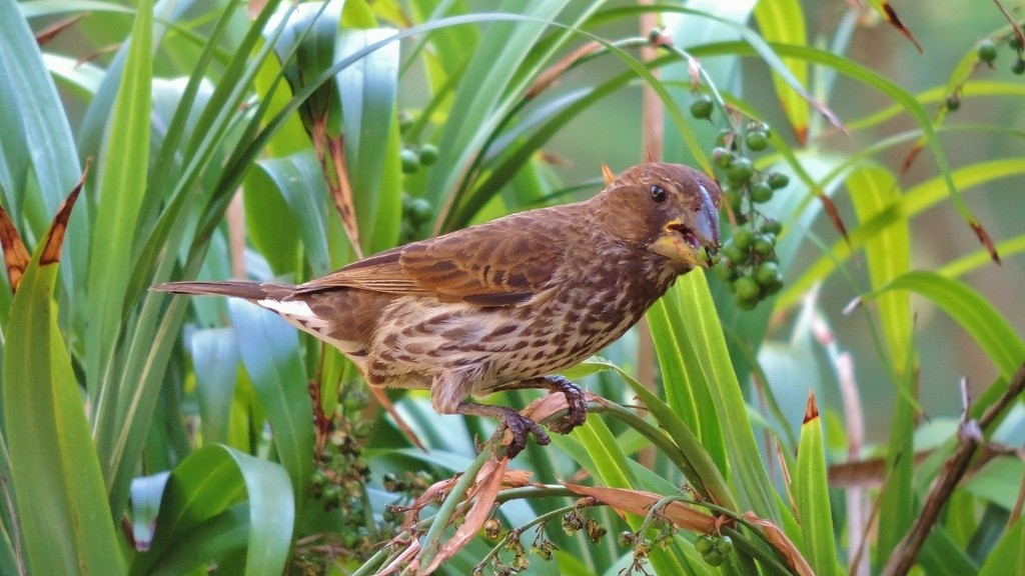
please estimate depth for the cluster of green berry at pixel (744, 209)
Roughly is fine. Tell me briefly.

Close to 52 centimetres.

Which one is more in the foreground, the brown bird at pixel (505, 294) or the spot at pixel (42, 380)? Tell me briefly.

I'd say the spot at pixel (42, 380).

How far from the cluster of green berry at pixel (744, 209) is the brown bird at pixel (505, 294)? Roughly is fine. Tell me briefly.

9 centimetres or so.

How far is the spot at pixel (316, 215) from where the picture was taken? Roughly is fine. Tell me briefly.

Approximately 53 centimetres.

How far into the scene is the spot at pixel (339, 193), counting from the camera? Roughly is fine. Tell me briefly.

The camera is 52 centimetres from the spot at pixel (339, 193).

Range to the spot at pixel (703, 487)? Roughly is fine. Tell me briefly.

Maybe 43 centimetres.

